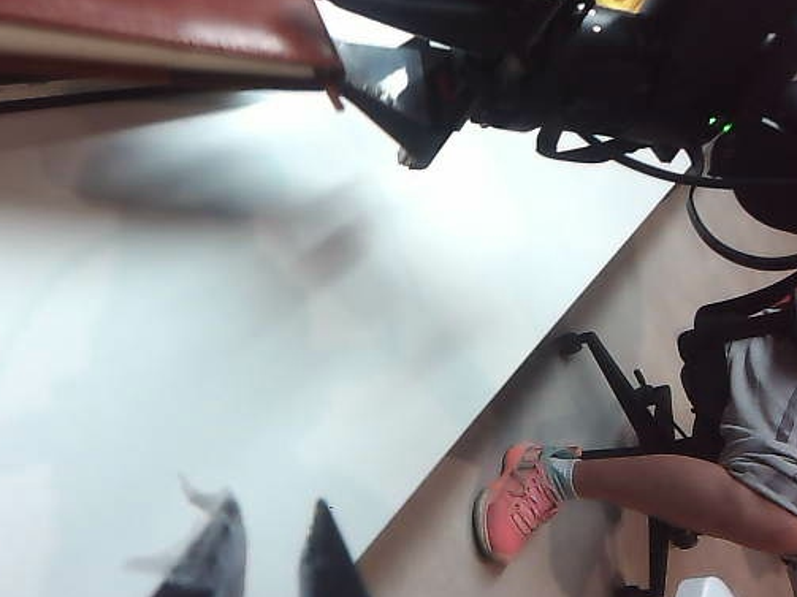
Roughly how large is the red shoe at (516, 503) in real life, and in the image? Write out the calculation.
Real size ≈ 21.3 cm
Endpoints: (484, 554), (541, 467)
Apparent size = √((541 − 484)² + (554 − 467)²) = 104 px
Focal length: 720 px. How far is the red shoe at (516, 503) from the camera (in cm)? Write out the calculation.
Distance from the camera = focal length × real size / apparent size = 720 × 21.3 / 104 = 147.5 cm
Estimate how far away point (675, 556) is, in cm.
179.4
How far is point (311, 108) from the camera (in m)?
0.412
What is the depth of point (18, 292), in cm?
25.9
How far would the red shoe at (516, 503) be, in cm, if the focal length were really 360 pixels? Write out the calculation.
Distance from the camera = focal length × real size / apparent size = 360 × 21.3 / 104 = 73.7 cm
